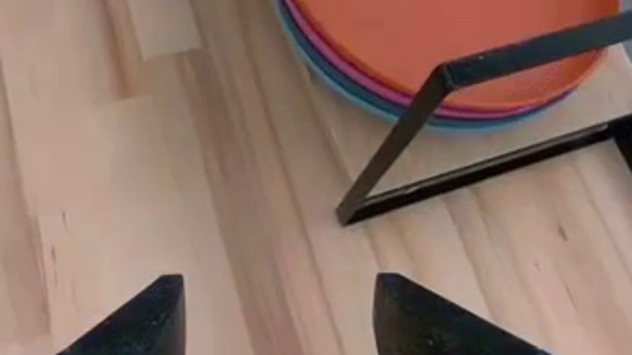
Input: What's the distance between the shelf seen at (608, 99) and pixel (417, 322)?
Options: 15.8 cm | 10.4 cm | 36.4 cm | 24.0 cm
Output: 36.4 cm
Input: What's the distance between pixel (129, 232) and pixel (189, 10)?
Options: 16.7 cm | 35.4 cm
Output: 16.7 cm
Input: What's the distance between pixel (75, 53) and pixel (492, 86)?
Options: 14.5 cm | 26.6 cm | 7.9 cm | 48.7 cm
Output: 26.6 cm
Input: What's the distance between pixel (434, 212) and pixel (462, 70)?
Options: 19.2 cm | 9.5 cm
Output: 19.2 cm
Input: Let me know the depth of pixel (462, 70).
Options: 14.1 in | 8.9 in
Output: 8.9 in
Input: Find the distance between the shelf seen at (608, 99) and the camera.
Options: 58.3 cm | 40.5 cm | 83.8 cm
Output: 40.5 cm
